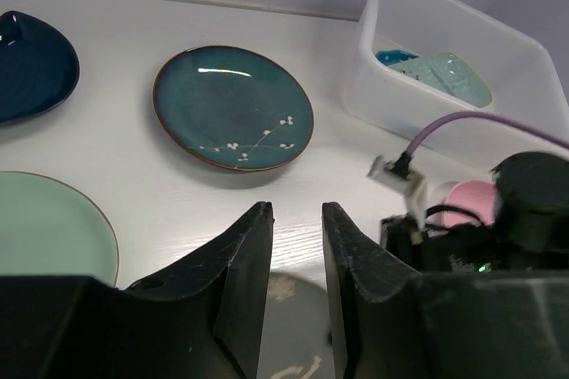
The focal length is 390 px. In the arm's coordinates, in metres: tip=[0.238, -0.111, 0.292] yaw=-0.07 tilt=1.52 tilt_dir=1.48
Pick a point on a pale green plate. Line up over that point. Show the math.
Pale green plate: at (43, 231)
Where the gripper would land: (196, 350)
Offset right in the image ≈ -0.158 m
Offset up in the image ≈ 0.091 m
Image right, in the arm's axes = (cos(yaw), sin(yaw)) = (cos(-0.07), sin(-0.07)) = (0.998, -0.070)
Image up, in the arm's axes = (-sin(yaw), cos(yaw)) = (0.070, 0.998)
Move = offset right * image right + offset up * image up = -0.158 * (0.998, -0.070) + 0.091 * (0.070, 0.998) = (-0.151, 0.102) m
New position = tip + move = (0.238, -0.111) + (-0.151, 0.102) = (0.087, -0.009) m
Length of the move = sqrt((-0.151)^2 + 0.102^2) = 0.182 m
Lined up before moving (within 0.02 m)? 0.182 >= 0.02, so no
